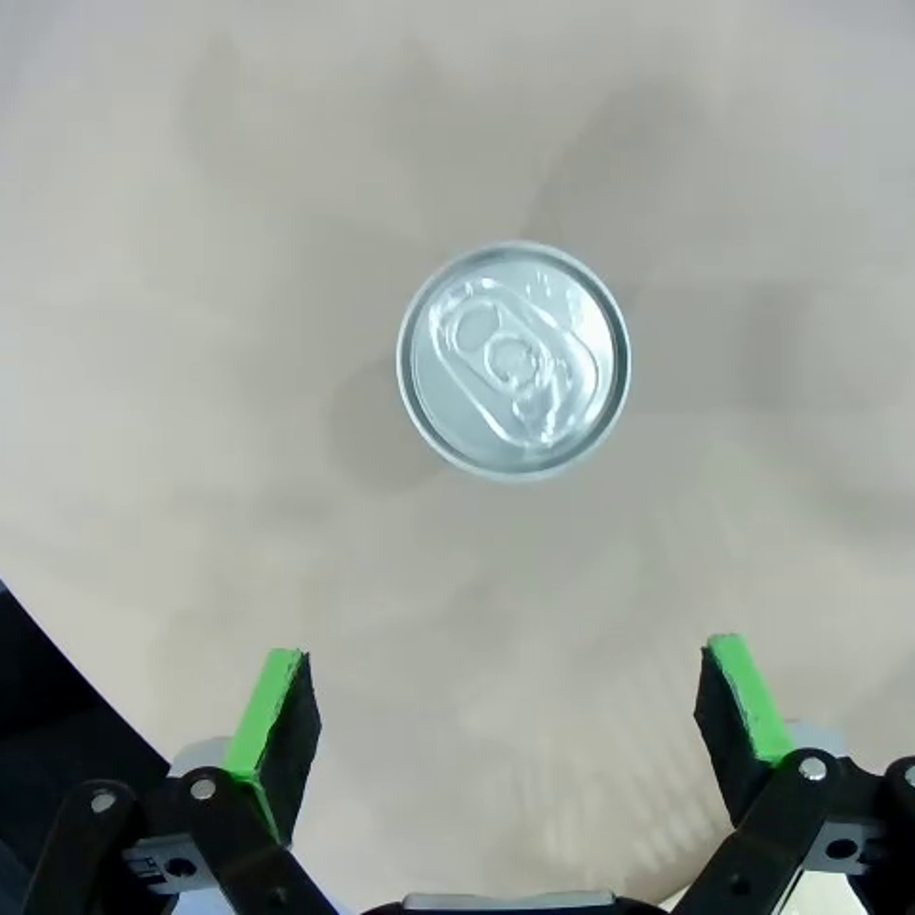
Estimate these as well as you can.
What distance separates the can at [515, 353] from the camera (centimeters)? ~15.2 centimeters
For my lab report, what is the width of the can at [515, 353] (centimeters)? ~5.2 centimeters
